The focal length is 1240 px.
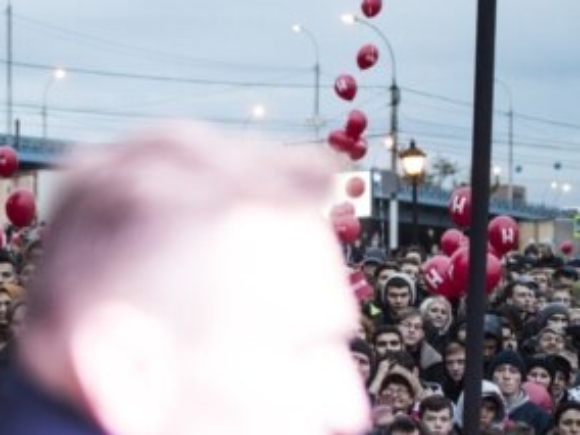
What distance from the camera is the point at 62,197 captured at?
41.6 inches

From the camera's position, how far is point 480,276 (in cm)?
371

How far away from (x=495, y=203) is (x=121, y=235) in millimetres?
78336

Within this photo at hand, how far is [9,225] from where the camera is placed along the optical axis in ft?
60.6

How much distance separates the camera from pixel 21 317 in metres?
1.05

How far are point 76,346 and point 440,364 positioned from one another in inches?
377

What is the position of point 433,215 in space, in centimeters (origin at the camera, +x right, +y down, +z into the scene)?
(854, -9, 7584)

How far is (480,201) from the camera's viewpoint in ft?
12.3

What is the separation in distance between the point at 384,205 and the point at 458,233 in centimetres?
4153

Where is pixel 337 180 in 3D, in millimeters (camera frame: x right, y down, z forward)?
(44, -34, 1168)

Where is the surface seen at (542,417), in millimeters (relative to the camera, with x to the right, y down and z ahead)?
(1767, 1417, 8937)

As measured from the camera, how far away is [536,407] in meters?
9.08

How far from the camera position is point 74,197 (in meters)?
1.05

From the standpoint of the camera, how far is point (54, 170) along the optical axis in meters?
1.17

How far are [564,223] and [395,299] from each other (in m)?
57.7

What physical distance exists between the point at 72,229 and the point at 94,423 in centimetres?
17

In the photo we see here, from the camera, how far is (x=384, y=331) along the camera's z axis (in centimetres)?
1037
